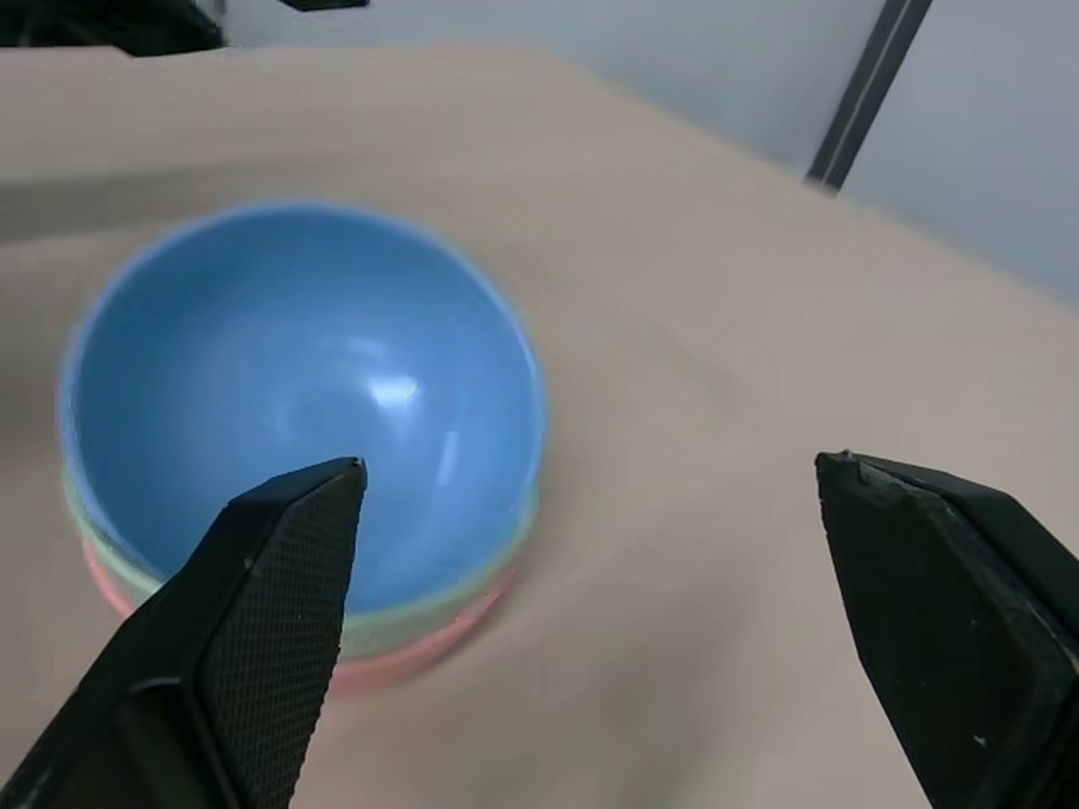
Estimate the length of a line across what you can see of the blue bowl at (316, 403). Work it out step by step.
True size: about 12.5 cm
Endpoints: (66, 359), (542, 444)
Size in pixels = sqrt((542 - 66)^2 + (444 - 359)^2) = 484 px
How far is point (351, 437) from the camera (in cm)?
22.0
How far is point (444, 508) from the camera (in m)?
0.208
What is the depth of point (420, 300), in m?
0.220
